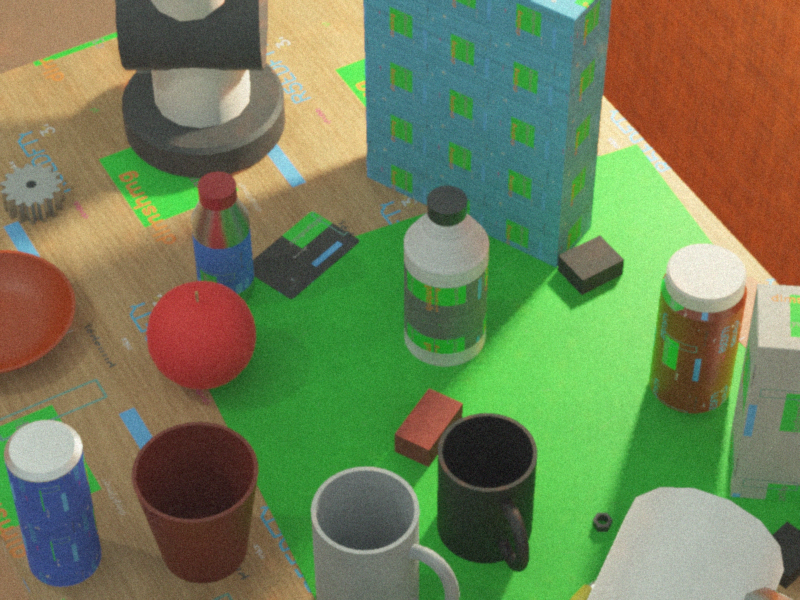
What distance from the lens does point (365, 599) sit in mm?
1458

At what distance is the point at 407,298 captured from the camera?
164.5cm

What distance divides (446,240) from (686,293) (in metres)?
0.183

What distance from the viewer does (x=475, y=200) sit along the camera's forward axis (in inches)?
68.92

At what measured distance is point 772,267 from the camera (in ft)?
7.191

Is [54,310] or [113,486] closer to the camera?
[113,486]

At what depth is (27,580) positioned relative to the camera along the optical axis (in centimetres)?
154.4

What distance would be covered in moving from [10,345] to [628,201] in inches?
20.71

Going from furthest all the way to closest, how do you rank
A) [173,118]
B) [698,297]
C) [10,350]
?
[173,118] → [10,350] → [698,297]

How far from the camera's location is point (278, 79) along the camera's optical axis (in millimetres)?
1853

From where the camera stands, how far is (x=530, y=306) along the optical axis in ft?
5.637

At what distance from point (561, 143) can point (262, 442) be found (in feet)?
1.065

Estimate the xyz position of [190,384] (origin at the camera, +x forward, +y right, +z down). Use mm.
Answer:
(1630, -160, 65)

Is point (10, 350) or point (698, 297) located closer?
point (698, 297)

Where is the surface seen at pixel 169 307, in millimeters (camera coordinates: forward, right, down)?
(1621, -175, 6)

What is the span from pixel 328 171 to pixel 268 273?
12.8 centimetres

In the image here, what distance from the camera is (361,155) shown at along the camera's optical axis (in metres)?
1.836
